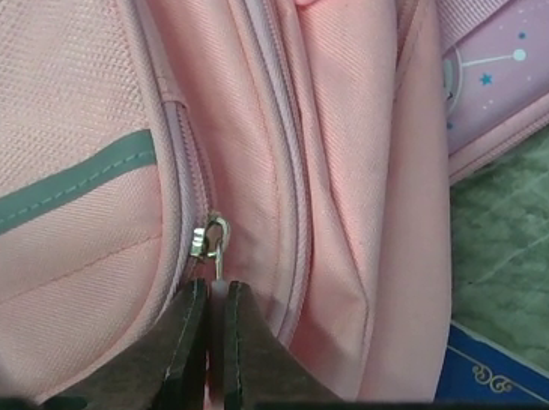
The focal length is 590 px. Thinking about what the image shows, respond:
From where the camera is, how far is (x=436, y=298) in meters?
0.19

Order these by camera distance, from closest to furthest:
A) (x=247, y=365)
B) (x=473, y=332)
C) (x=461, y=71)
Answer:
(x=247, y=365) < (x=461, y=71) < (x=473, y=332)

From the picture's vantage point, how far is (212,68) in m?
0.17

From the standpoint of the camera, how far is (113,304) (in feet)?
0.50

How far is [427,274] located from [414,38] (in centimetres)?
7.5

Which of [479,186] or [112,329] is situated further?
[479,186]

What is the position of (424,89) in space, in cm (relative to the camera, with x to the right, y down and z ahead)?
(4.7, -3.6, 19.0)

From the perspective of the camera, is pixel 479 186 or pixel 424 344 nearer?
pixel 424 344

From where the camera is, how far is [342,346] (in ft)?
0.54

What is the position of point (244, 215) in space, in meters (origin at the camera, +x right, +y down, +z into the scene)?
(-0.009, 0.003, 0.166)

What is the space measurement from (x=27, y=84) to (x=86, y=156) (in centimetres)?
3.1

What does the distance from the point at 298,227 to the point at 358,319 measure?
3.1cm

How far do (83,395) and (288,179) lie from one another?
0.321ft

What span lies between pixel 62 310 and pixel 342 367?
78mm

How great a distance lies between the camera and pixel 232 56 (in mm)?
173

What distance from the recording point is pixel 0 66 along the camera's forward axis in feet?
0.55

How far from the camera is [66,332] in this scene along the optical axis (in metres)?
0.15

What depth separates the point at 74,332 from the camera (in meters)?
0.15

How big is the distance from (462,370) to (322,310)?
0.238 ft

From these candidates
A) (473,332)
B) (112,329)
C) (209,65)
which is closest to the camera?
(112,329)

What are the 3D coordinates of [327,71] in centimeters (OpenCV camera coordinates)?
(1.5, -4.0, 17.8)

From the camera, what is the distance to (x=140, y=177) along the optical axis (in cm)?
15.3

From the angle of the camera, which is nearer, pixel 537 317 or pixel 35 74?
pixel 35 74
